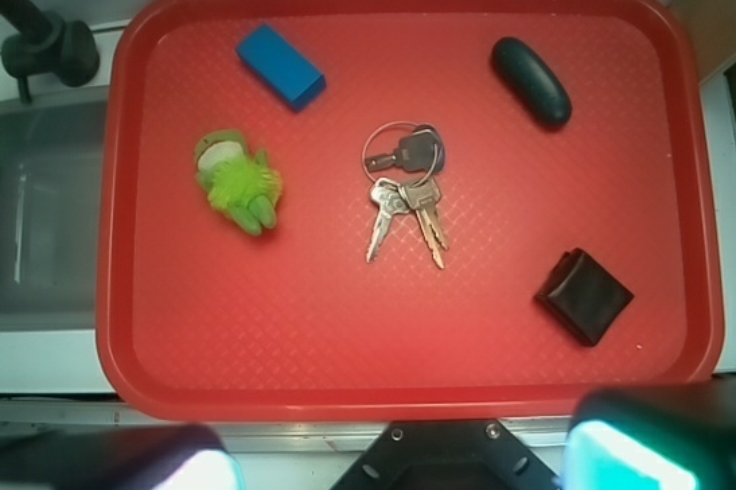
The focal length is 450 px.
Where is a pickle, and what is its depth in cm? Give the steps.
Location: (532, 84)
Edges: (498, 42), (567, 120)
Size in pixels = sqrt((567 - 498)^2 + (120 - 42)^2) = 104 px
Real size ≈ 7.2 cm
Depth = focal length * real size / size in pixels = 450 * 7.2 / 104 = 31.2 cm
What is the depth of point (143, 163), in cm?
30.6
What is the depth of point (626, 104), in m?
0.312
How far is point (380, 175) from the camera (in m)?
0.306
